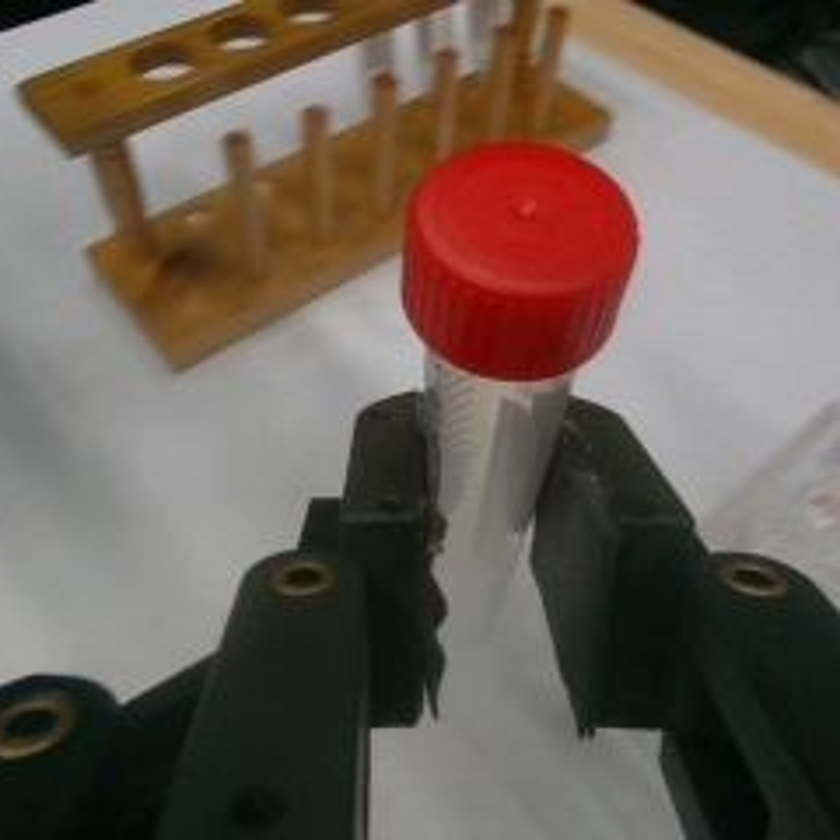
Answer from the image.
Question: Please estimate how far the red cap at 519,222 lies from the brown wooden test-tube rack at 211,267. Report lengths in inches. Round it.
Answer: 10

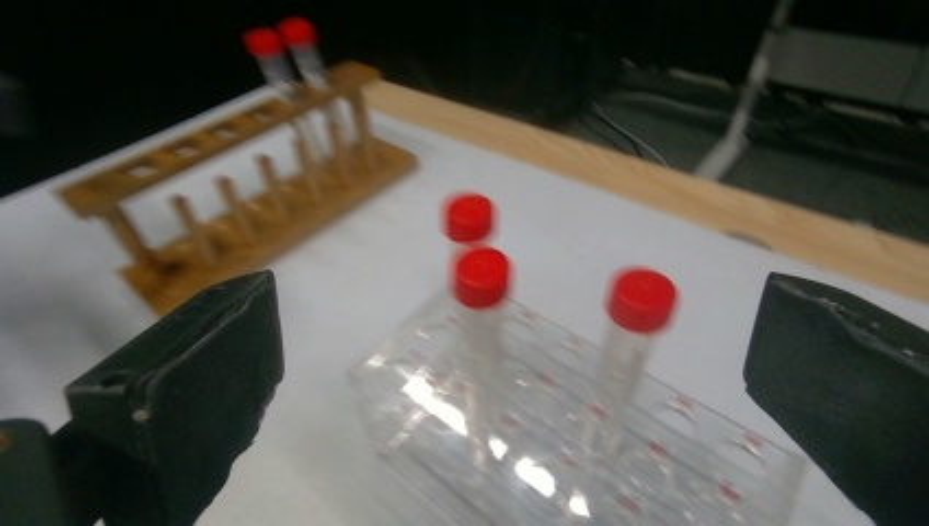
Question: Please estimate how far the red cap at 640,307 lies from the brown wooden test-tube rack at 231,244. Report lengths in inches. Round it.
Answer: 12

